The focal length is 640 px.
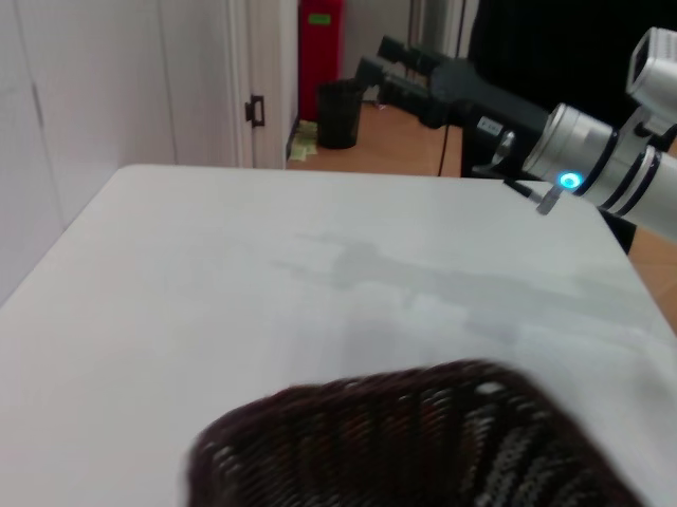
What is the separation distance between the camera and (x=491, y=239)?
2.633 ft

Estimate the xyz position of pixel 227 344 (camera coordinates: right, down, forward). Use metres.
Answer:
(-0.098, 0.084, 0.612)

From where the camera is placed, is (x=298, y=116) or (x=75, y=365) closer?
(x=75, y=365)

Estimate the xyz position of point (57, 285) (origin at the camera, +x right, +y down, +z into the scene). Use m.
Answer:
(-0.288, 0.031, 0.685)

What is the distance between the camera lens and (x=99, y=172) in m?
0.851

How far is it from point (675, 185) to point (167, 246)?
52.7cm

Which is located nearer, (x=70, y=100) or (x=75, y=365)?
(x=75, y=365)

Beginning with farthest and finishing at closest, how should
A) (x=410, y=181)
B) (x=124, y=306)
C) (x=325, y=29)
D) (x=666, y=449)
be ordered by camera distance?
(x=325, y=29), (x=410, y=181), (x=124, y=306), (x=666, y=449)

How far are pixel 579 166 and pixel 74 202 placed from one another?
0.570 m

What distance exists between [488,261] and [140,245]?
0.408 m

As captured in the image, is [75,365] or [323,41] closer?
[75,365]

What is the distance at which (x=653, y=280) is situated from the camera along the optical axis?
213.7 centimetres

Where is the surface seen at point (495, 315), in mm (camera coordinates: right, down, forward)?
(169, 61, 667)

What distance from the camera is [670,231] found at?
548mm

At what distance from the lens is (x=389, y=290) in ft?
2.290

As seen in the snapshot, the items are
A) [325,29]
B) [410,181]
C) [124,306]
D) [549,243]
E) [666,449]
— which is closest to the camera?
[666,449]

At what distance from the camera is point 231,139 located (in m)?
1.730

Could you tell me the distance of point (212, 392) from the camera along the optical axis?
21.94 inches

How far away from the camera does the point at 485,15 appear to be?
1.169 m

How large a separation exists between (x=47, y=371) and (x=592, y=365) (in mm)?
495

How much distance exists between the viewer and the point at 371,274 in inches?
28.56

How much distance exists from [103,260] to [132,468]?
12.09 inches

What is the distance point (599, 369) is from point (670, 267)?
1.836 m
